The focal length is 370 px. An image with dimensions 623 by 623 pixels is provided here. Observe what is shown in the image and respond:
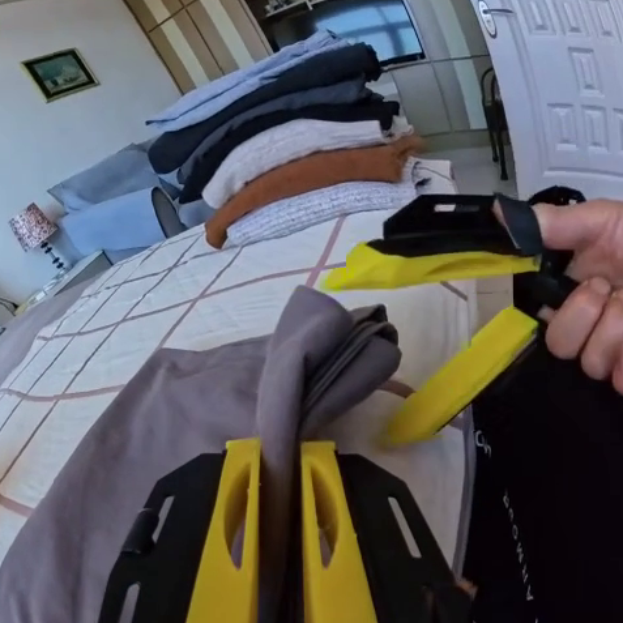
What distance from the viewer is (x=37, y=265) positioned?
212.8 centimetres

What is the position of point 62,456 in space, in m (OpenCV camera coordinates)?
(-0.309, 0.157, 0.358)

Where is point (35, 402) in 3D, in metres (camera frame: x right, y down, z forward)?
(-0.511, 0.130, 0.546)

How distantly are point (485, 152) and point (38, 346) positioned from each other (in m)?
3.449

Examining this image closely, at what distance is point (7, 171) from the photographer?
6.602 ft

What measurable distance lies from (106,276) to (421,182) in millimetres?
976

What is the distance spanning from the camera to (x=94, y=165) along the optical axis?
2.484 metres

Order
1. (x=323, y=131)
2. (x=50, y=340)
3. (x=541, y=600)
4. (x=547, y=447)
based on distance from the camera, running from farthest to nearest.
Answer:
(x=50, y=340) > (x=323, y=131) > (x=547, y=447) > (x=541, y=600)

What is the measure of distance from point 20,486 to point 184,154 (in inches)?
23.01

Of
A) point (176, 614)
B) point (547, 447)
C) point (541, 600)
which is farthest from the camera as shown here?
point (547, 447)

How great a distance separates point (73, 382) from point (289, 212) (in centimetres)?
46.4

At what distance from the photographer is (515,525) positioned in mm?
247

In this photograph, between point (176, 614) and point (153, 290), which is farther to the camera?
point (153, 290)

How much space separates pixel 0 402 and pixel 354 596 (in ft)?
3.227

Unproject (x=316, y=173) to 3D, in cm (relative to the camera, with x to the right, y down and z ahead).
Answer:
(1.2, -22.3, 59.0)

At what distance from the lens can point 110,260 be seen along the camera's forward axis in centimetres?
225.3

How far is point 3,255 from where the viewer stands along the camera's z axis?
194.2cm

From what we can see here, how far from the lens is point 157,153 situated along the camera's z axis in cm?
61.7

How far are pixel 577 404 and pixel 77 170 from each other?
10.735ft

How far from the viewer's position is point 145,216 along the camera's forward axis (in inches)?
77.82

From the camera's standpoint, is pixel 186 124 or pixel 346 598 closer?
pixel 346 598

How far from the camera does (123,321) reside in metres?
0.657

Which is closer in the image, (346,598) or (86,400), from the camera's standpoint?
(346,598)
